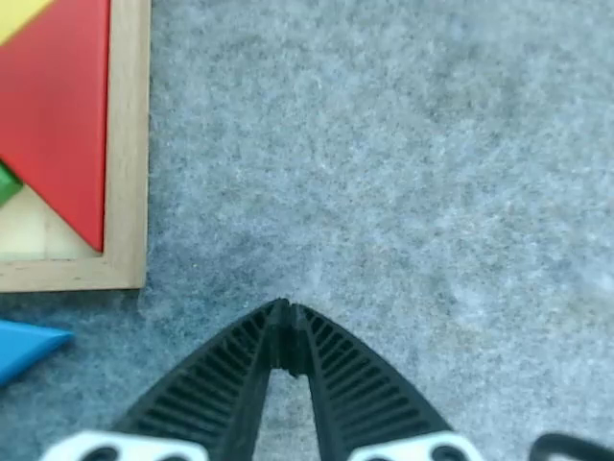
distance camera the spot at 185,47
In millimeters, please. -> 148
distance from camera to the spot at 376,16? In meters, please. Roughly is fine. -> 0.15
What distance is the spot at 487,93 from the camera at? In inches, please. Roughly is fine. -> 6
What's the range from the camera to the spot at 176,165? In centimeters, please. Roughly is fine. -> 14
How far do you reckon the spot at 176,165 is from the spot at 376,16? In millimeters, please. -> 86
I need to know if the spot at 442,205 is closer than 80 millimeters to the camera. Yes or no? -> no
